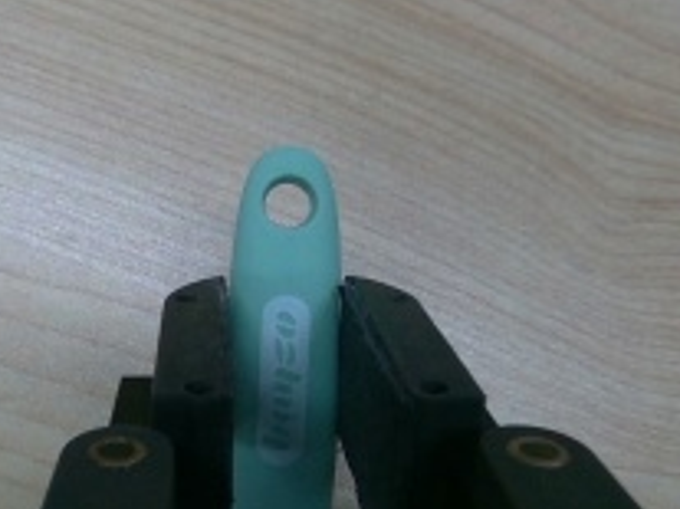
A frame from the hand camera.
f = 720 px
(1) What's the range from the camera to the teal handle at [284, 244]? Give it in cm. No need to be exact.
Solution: Roughly 10 centimetres.
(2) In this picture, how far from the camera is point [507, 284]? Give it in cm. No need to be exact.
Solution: I'd estimate 14 centimetres.
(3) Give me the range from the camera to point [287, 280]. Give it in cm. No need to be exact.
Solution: Roughly 10 centimetres.
